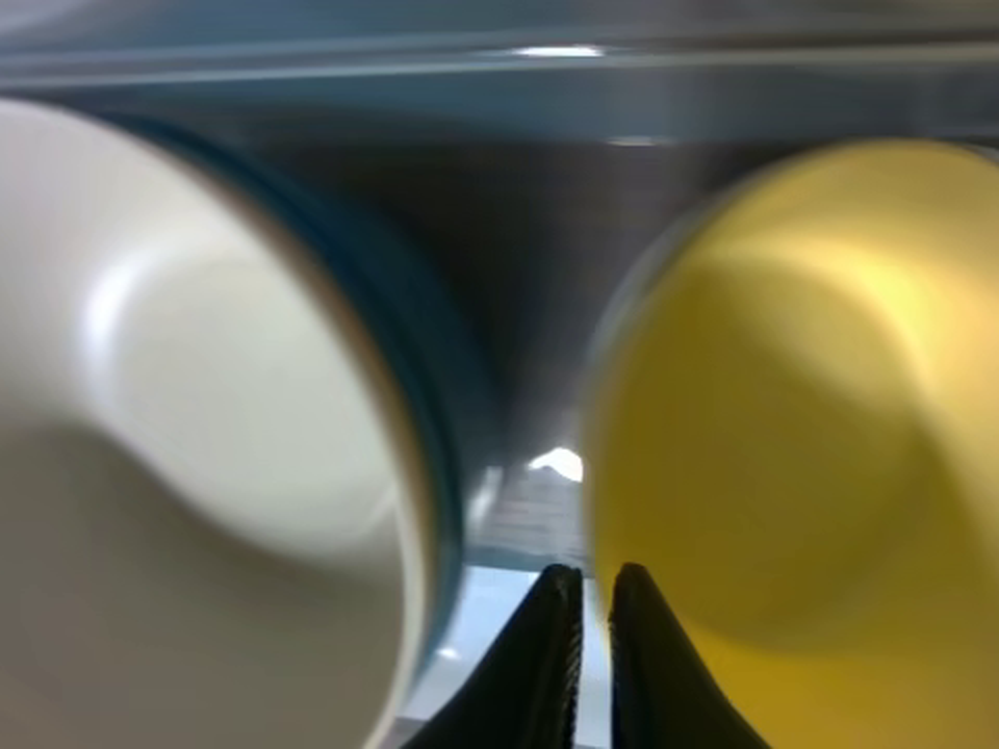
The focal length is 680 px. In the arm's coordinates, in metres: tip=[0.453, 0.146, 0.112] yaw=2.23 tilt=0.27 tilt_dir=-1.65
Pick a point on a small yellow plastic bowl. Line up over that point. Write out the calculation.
Small yellow plastic bowl: pixel (866, 448)
Going straight down, the gripper lands at: (653, 433)
Error right in the image ≈ 0.053 m
Error up in the image ≈ -0.003 m
Image right, in the arm's axes = (cos(yaw), sin(yaw)) = (cos(2.23), sin(2.23)) = (-0.612, 0.790)
Image up, in the arm's axes = (-sin(yaw), cos(yaw)) = (-0.790, -0.612)
Move = error right * image right + error up * image up = 0.053 * (-0.612, 0.790) + (-0.003) * (-0.790, -0.612) = (-0.030, 0.044) m
Target = tip + move = (0.453, 0.146) + (-0.030, 0.044) = (0.423, 0.190) m
Distance to move = sqrt((-0.030)^2 + 0.044^2) = 0.053 m
Lined up to begin with (within 0.02 m)? 0.053 >= 0.02, so no
